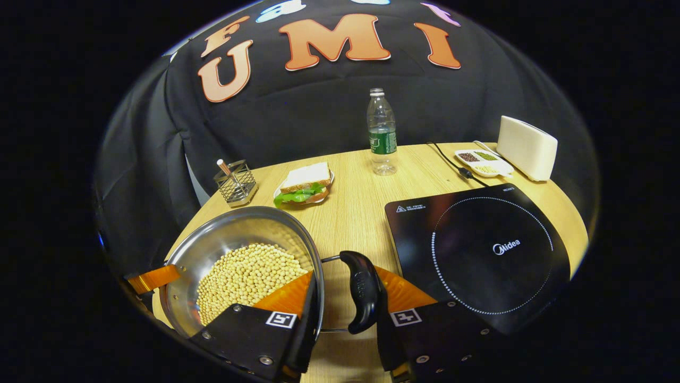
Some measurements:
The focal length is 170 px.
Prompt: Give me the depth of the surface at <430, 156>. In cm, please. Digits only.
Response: 44.9

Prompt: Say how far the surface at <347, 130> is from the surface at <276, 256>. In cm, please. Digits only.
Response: 54.8

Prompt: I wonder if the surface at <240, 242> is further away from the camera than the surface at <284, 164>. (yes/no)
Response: No.

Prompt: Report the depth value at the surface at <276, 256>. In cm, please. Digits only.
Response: 20.9

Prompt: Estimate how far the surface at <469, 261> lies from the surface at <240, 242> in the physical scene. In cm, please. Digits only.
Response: 31.6

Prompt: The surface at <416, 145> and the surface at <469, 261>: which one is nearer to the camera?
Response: surface at <469, 261>

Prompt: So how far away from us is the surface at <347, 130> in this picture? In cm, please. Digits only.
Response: 59.5

